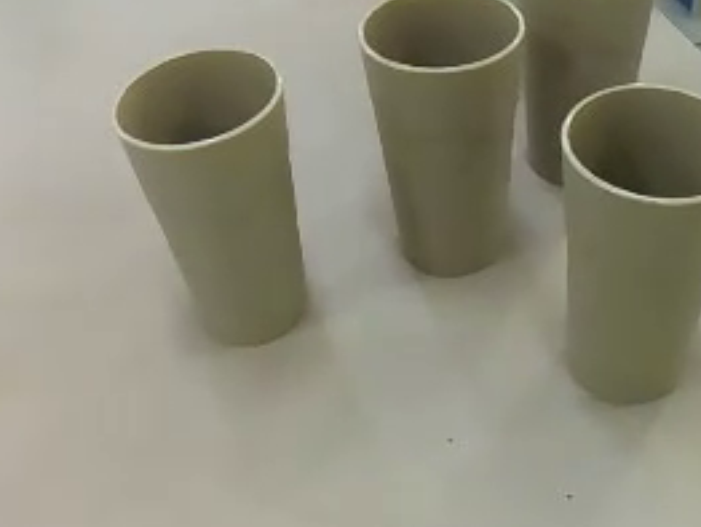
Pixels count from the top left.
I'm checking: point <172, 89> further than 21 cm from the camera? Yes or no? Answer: Yes.
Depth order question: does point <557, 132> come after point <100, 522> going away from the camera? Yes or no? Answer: Yes.
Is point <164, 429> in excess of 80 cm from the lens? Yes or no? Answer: No.
